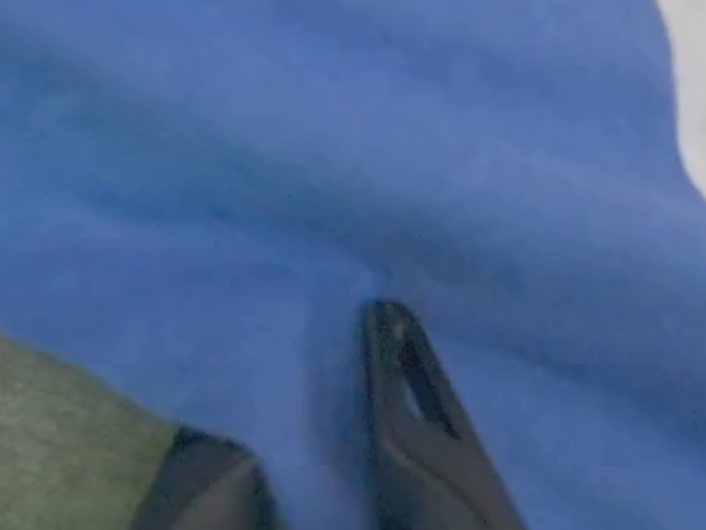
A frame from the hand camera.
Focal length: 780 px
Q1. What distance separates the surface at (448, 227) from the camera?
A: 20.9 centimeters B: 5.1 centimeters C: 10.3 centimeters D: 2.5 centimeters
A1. C

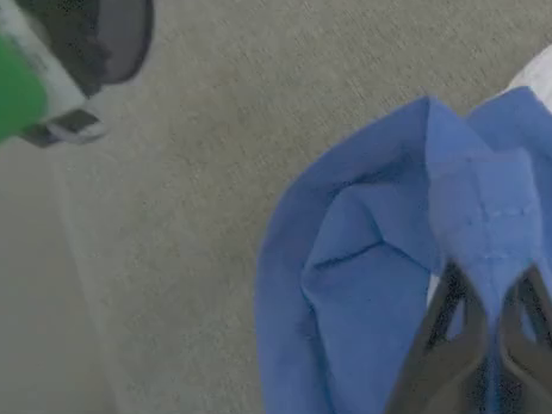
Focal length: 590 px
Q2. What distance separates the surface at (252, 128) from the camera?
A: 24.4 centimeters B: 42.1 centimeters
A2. A

